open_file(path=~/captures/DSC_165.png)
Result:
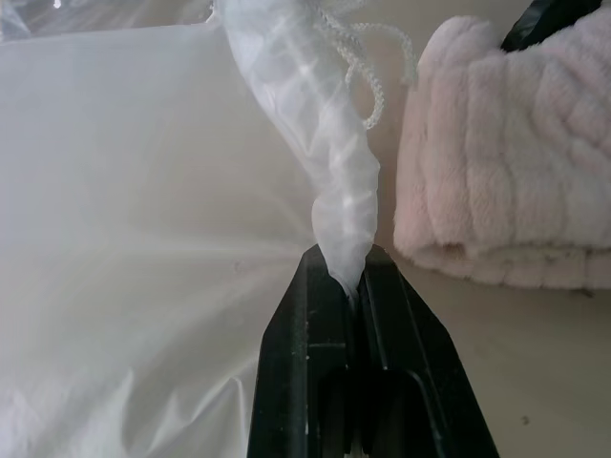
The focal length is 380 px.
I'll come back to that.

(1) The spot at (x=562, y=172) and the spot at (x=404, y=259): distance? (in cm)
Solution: Approx. 5.7 cm
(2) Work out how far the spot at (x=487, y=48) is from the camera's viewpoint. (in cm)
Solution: Approx. 14.8 cm
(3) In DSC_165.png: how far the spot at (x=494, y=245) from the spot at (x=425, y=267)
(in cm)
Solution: Approx. 2.3 cm
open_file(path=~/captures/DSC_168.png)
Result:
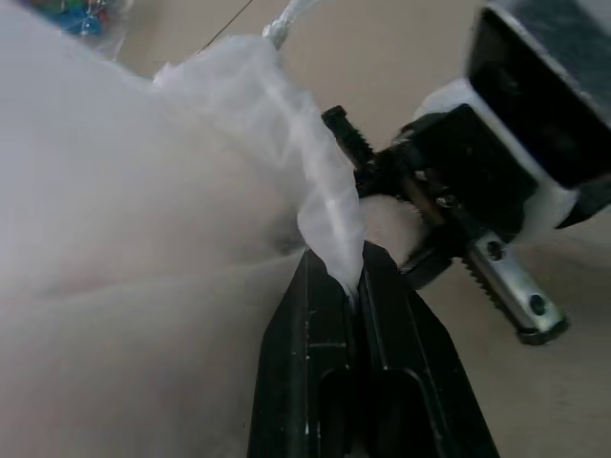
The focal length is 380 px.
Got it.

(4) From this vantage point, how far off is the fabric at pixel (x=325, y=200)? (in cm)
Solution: Approx. 7.9 cm
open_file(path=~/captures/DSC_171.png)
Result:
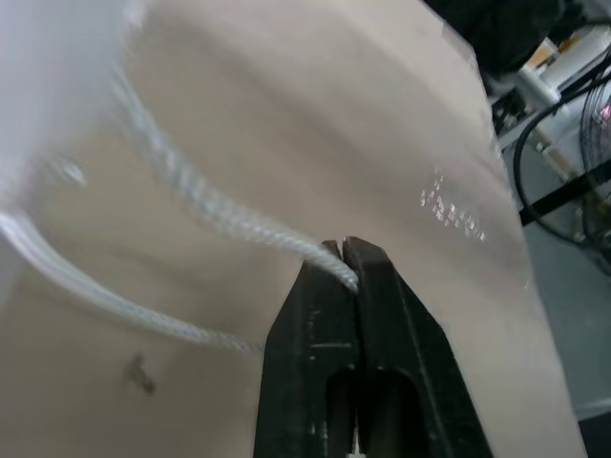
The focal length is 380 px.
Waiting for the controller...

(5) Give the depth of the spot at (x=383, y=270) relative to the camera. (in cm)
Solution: Approx. 7.5 cm
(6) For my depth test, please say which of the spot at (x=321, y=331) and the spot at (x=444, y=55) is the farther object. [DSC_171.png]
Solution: The spot at (x=444, y=55)
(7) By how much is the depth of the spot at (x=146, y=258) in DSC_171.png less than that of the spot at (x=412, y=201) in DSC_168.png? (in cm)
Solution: 4.3 cm
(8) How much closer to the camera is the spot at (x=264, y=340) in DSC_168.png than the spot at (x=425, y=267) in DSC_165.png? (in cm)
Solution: 6.5 cm
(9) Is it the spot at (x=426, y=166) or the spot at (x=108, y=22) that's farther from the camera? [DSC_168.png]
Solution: The spot at (x=108, y=22)
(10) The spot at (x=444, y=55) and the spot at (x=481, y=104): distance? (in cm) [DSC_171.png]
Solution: Approx. 6.8 cm
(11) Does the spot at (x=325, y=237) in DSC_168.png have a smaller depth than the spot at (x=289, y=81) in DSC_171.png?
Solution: Yes
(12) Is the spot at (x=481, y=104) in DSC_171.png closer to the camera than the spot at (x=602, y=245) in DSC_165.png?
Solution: No
